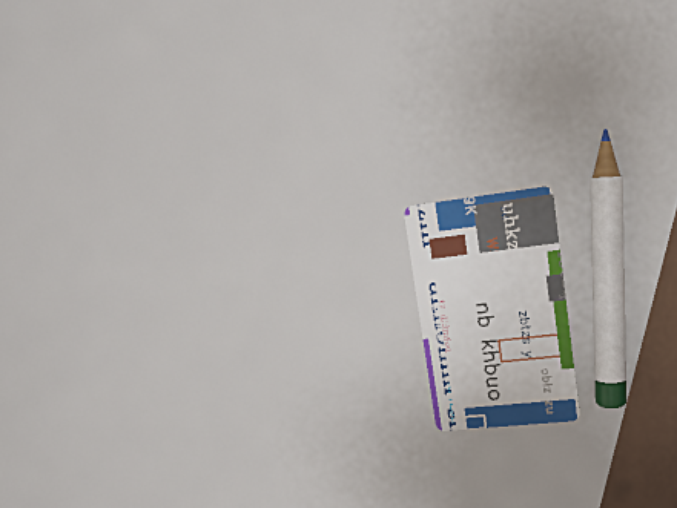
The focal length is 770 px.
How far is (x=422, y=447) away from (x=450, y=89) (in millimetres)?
134

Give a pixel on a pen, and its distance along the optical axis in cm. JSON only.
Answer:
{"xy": [608, 278], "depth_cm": 25.5}

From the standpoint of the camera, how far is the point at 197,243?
12.22 inches

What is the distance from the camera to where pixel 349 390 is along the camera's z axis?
299 millimetres

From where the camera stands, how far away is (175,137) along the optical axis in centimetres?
30.8

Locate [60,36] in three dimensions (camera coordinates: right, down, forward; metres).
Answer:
(-0.106, -0.083, 0.317)

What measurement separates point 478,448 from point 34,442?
0.631 feet

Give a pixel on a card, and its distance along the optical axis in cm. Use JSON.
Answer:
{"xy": [493, 310], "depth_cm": 27.8}

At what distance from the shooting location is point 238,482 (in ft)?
1.043

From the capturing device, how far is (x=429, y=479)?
0.293 meters

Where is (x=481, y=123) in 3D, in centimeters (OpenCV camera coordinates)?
(5.0, -4.6, 27.2)

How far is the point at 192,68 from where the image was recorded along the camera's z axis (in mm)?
302

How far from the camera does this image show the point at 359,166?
0.942ft

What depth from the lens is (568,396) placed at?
0.273m
